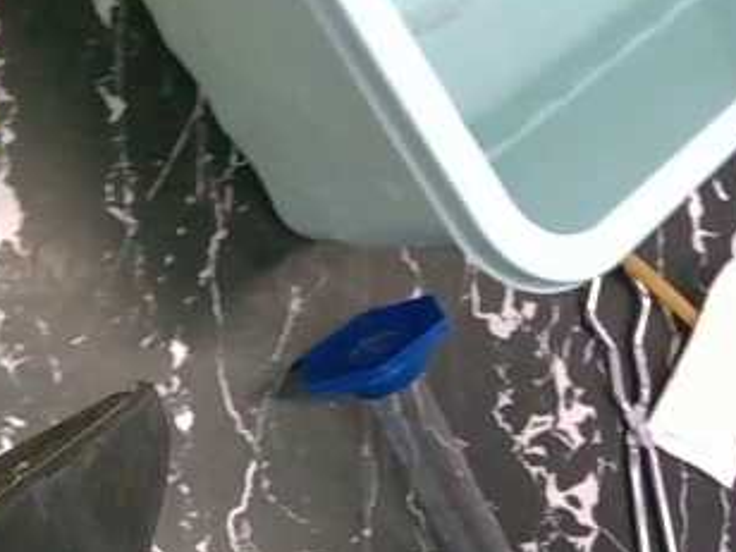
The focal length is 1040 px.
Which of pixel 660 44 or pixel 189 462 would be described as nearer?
pixel 189 462

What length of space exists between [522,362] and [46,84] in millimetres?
204

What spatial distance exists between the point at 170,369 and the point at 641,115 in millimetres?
172

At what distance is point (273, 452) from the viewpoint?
0.360 metres

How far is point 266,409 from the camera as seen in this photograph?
36.1cm

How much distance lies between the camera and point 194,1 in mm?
301

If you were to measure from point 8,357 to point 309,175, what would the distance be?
4.18 inches

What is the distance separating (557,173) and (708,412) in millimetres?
200

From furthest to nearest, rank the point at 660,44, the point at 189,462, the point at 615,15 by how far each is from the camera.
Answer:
the point at 615,15
the point at 660,44
the point at 189,462

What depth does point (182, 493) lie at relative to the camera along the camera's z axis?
344mm

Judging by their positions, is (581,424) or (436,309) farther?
(581,424)

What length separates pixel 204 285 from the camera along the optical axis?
35.4cm

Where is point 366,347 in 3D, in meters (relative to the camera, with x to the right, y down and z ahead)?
(0.001, 0.024, 0.347)

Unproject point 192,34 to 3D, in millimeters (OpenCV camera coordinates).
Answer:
(-52, -73, 319)

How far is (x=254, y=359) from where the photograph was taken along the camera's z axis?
1.180ft

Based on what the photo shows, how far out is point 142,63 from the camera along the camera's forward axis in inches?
13.75

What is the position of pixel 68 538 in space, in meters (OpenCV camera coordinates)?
(-0.033, 0.029, 0.117)

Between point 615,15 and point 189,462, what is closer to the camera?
point 189,462

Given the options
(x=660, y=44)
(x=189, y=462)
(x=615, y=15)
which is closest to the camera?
(x=189, y=462)

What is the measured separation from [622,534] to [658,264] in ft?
0.393

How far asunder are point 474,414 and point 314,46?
0.191 m

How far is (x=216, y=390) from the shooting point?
35.3 centimetres

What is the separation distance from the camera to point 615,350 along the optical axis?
0.433m
